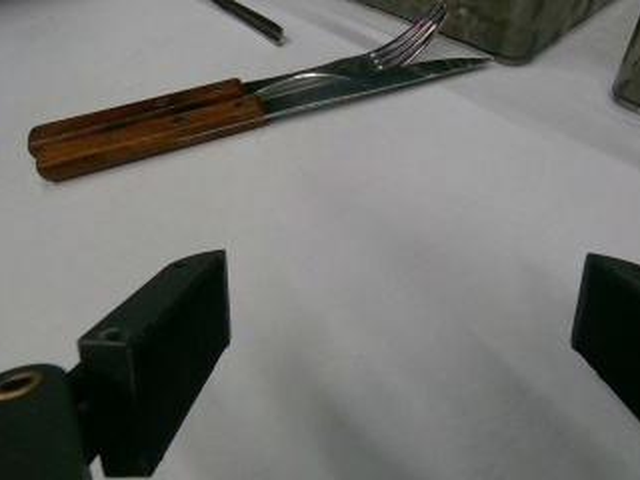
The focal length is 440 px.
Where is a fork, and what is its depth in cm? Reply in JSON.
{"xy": [397, 53], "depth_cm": 21.2}
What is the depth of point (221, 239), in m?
0.156
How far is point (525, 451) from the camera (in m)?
0.103
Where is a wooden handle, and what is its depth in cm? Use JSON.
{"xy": [73, 155], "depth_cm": 18.2}
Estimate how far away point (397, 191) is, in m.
0.161
